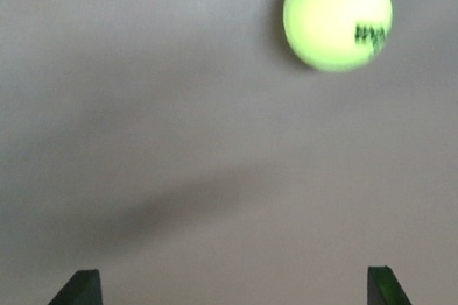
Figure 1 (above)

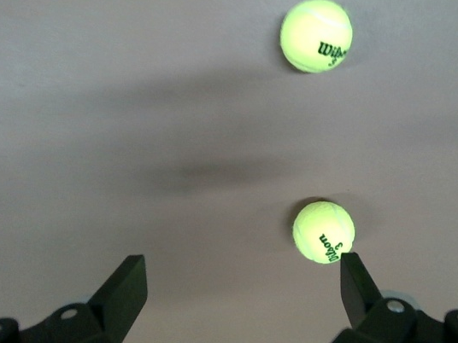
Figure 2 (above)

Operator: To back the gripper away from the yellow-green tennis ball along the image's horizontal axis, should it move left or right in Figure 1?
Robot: left
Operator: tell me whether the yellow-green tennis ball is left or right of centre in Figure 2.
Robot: right
